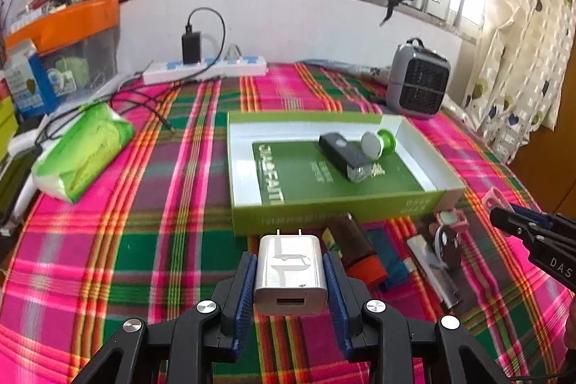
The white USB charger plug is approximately 1.2 in in width.
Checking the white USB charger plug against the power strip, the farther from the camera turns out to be the power strip.
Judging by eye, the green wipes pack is 8.0 in from the camera.
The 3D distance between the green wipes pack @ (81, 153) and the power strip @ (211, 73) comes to 12.2 in.
